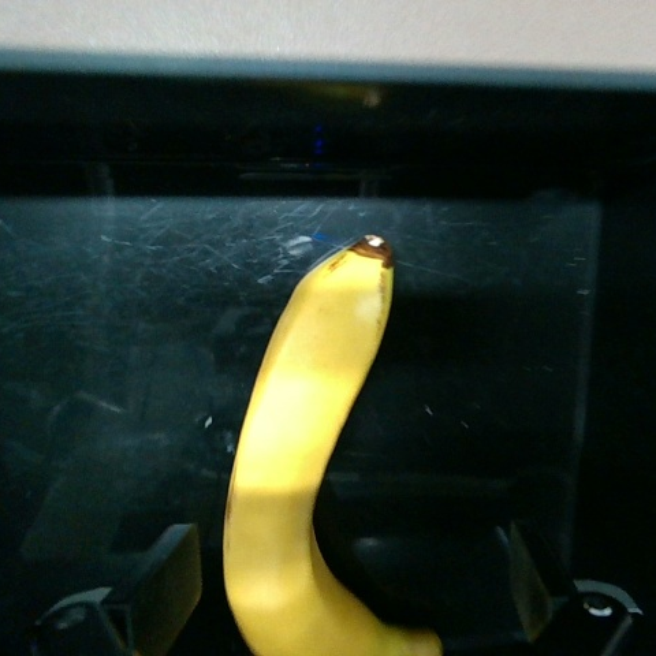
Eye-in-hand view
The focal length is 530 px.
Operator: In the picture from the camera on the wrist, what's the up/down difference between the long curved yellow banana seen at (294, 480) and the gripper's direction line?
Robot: 7mm up
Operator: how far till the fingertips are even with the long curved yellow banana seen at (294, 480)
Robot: 26mm
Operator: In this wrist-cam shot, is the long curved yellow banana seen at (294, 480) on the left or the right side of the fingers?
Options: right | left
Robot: left
